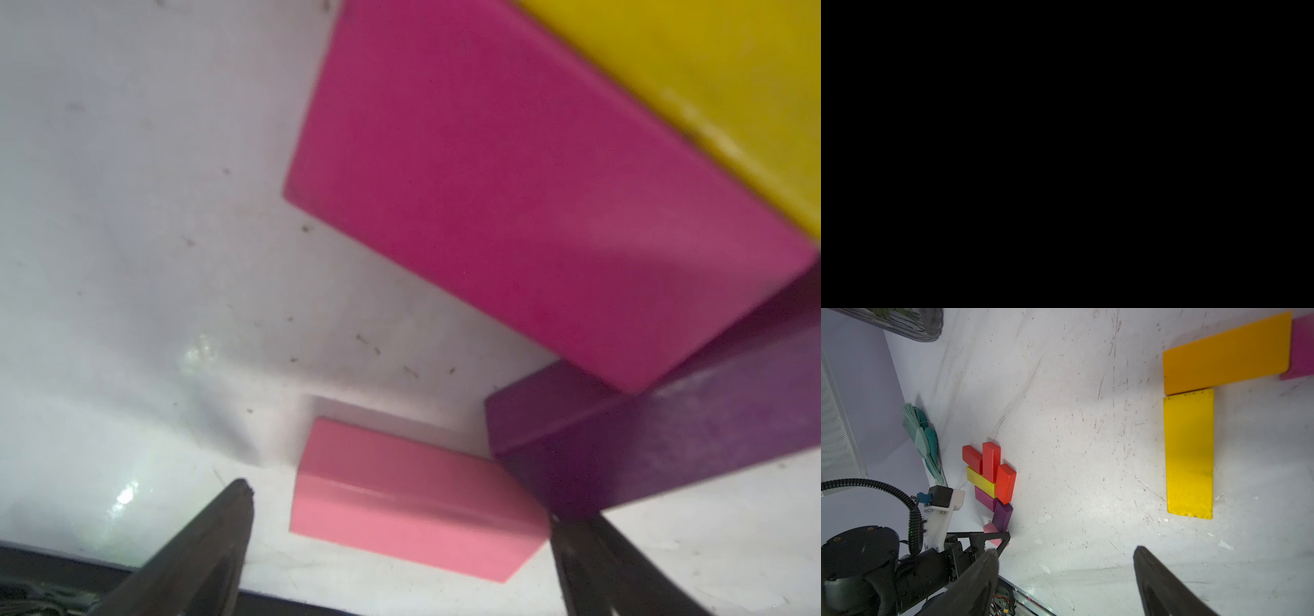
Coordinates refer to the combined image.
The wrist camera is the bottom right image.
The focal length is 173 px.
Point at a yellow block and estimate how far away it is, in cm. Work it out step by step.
Location: (1189, 455)
Edges: (1188, 516), (1189, 393)
Apparent size = sqrt((1189 - 1188)^2 + (516 - 393)^2) = 123 px
Physical size ≈ 8.9 cm
Depth = focal length * physical size / apparent size = 173 * 8.9 / 123 = 12.5 cm
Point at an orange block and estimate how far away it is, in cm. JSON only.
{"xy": [1226, 353], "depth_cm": 10.7}
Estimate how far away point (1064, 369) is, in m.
0.19
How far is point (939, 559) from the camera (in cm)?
25.1
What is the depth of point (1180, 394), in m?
0.13
